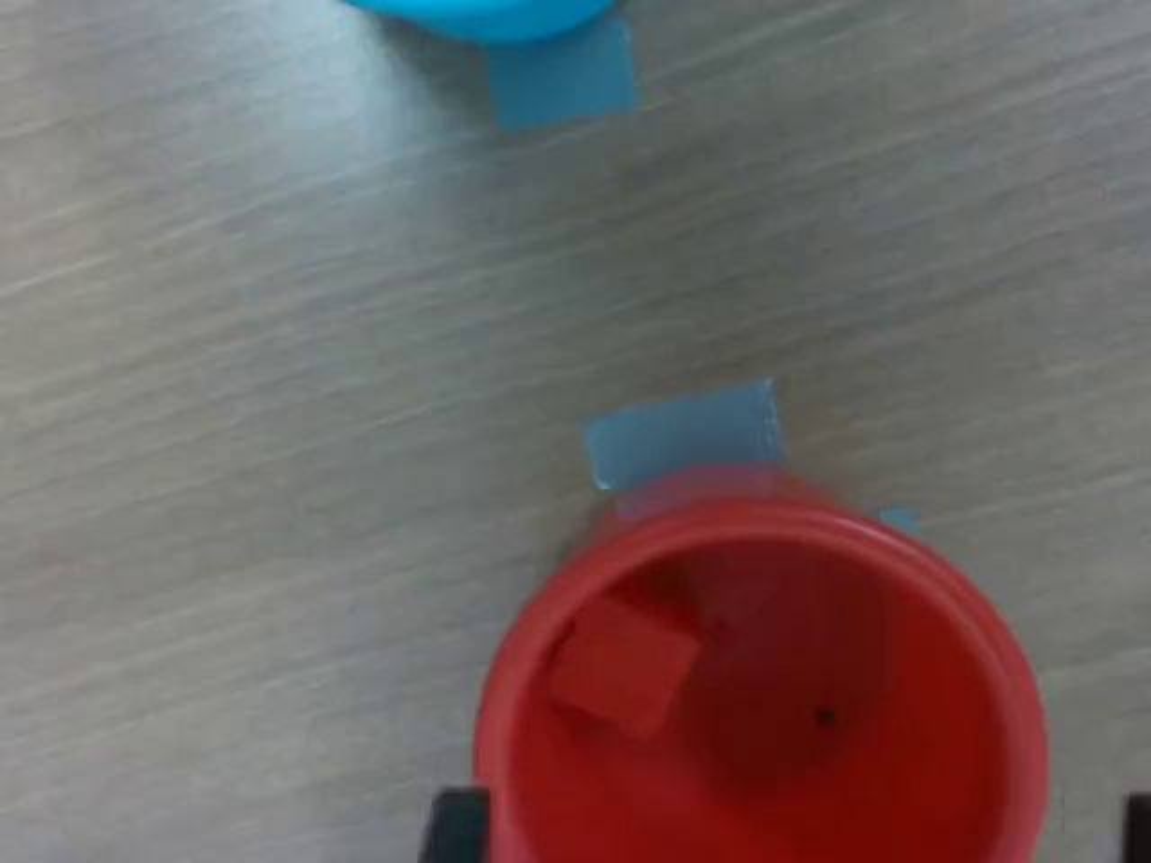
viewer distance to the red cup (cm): 25
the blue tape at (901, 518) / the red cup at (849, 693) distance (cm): 4
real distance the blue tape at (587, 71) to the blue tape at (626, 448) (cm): 8
